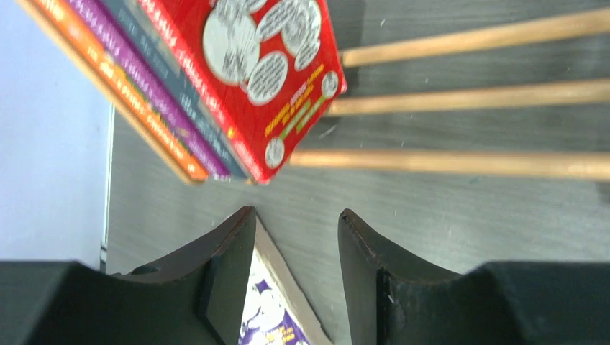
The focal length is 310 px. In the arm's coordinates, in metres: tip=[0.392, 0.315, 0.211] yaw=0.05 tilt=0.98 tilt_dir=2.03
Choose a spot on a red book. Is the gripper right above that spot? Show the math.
Red book: pixel (252, 47)
Going straight down, the gripper lands at: (394, 192)
Error right in the picture ≈ -0.055 m
Error up in the picture ≈ 0.104 m
Picture right, in the arm's axes = (cos(yaw), sin(yaw)) = (cos(0.05), sin(0.05)) = (0.999, 0.050)
Picture up, in the arm's axes = (-sin(yaw), cos(yaw)) = (-0.050, 0.999)
Move = error right · picture right + error up · picture up = -0.055 · (0.999, 0.050) + 0.104 · (-0.050, 0.999) = (-0.060, 0.101) m
Goal = tip + move = (0.392, 0.315) + (-0.060, 0.101) = (0.332, 0.416) m
Length of the move = √((-0.060)² + 0.101²) = 0.117 m
Lined up (within 0.02 m)? 0.117 ≥ 0.02, so no
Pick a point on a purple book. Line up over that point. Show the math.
Purple book: pixel (104, 29)
Going straight down, the gripper lands at: (394, 192)
Error right in the picture ≈ -0.119 m
Error up in the picture ≈ 0.107 m
Picture right, in the arm's axes = (cos(yaw), sin(yaw)) = (cos(0.05), sin(0.05)) = (0.999, 0.050)
Picture up, in the arm's axes = (-sin(yaw), cos(yaw)) = (-0.050, 0.999)
Move = error right · picture right + error up · picture up = -0.119 · (0.999, 0.050) + 0.107 · (-0.050, 0.999) = (-0.124, 0.101) m
Goal = tip + move = (0.392, 0.315) + (-0.124, 0.101) = (0.268, 0.416) m
Length of the move = √((-0.124)² + 0.101²) = 0.160 m
Already lined up (within 0.02 m)? 0.160 ≥ 0.02, so no
